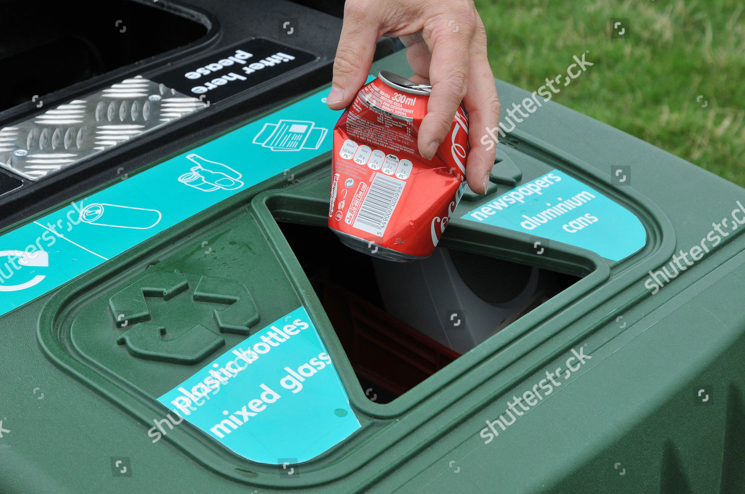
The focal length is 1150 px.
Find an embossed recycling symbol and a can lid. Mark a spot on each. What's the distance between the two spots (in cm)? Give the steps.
Embossed recycling symbol: pixel (180, 316), depth ≈ 70.8 cm
Can lid: pixel (404, 83), depth ≈ 73.8 cm
Offset in the image plane ≈ 20.3 cm
Depth offset = 73.8 - 70.8 = 3.0 cm
Straight-line distance = √(offset in the image plane² + depth offset²) = √(20.3² + 3.0²) = 20.5 cm
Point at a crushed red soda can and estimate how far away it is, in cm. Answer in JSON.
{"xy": [394, 172], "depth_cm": 74.4}
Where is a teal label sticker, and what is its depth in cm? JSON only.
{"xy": [269, 395], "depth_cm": 66.4}
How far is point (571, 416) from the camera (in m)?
0.677
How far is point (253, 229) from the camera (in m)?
0.775
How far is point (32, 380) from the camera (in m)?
0.669
